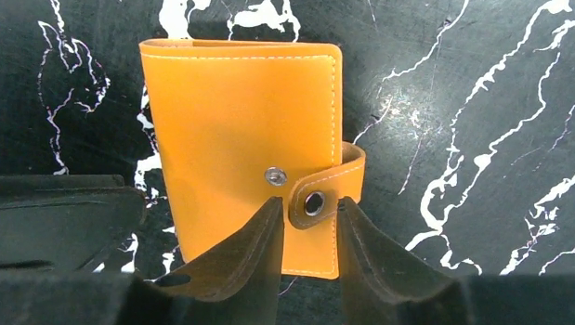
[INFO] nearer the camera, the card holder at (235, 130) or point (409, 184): the card holder at (235, 130)
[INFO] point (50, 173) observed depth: 0.198 meters
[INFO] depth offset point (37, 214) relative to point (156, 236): -0.079 meters
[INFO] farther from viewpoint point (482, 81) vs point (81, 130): point (81, 130)
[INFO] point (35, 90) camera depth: 0.177 meters
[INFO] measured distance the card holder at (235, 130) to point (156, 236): 0.089 meters
